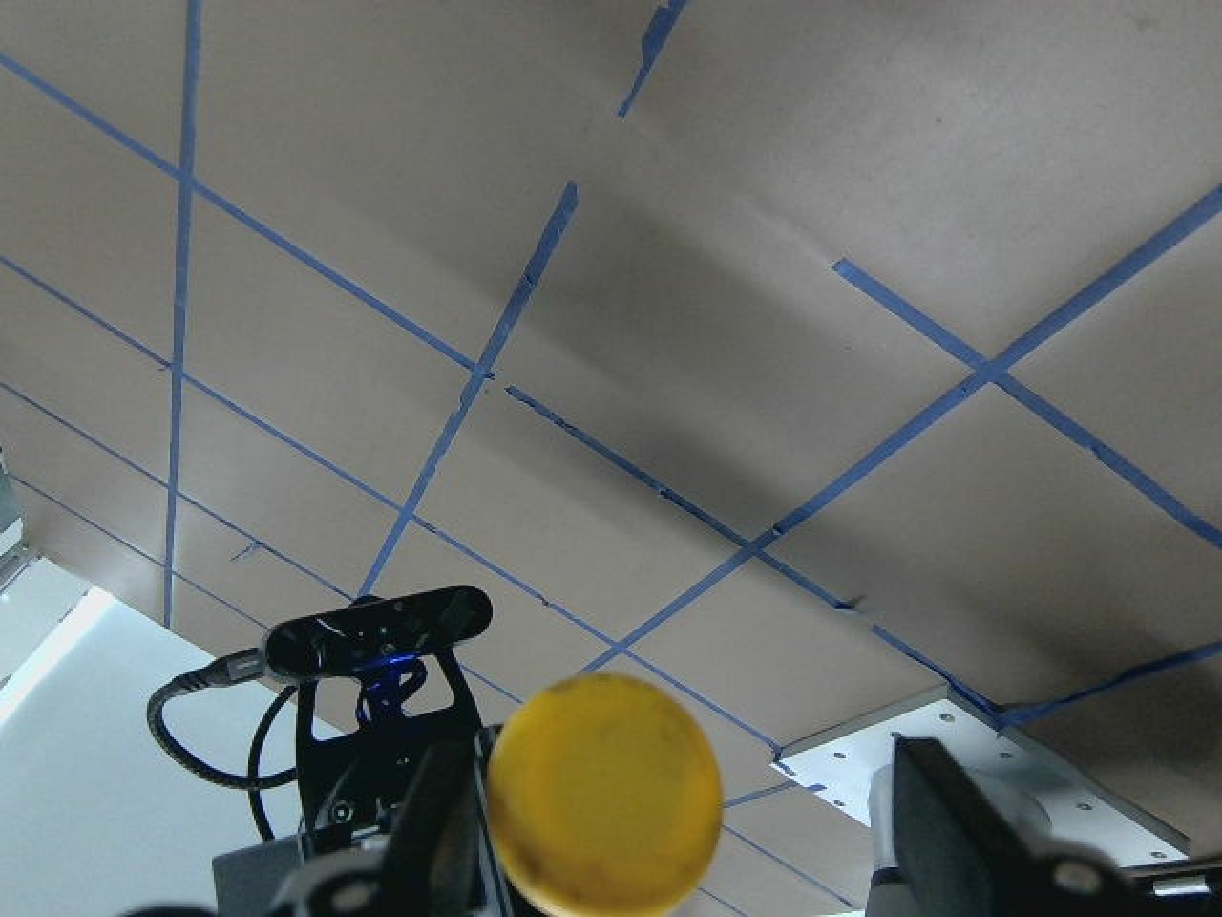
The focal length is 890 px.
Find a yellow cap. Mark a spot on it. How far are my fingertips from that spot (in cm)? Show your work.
Where the fingertips would meet: at (680, 778), depth ≈ 16.0 cm
Yellow cap: at (604, 782), depth ≈ 14.2 cm
Ahead = object depth − fingertip depth = 14.2 − 16.0 = -1.8 cm
Right of the fingertips ≈ -1.3 cm
Down from the fingertips ≈ -0.6 cm
Distance = √(ahead² + right² + down²) = √((-1.8)² + (-1.3)² + (-0.6)²) = 2.3 cm
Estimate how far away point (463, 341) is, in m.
0.626
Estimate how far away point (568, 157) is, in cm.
48.5
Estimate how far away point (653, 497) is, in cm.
67.3
